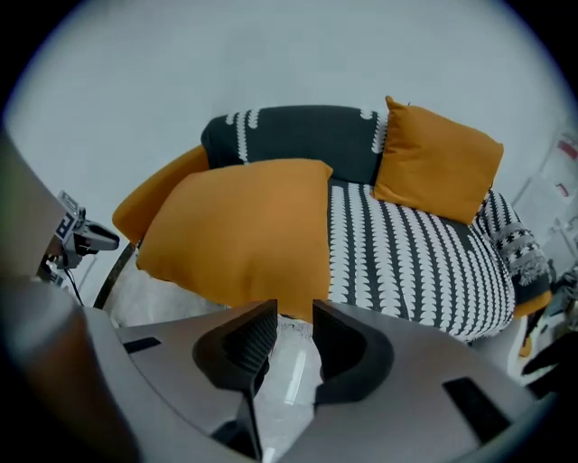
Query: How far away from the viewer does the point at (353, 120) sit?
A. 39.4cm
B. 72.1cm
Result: A. 39.4cm
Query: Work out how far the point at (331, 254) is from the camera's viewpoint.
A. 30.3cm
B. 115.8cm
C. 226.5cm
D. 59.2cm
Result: A. 30.3cm
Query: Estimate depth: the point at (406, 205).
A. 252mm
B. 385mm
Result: B. 385mm
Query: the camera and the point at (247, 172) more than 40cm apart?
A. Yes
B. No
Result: B. No
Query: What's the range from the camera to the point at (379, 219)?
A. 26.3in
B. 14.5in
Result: B. 14.5in
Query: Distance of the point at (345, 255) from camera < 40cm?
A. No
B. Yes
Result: B. Yes
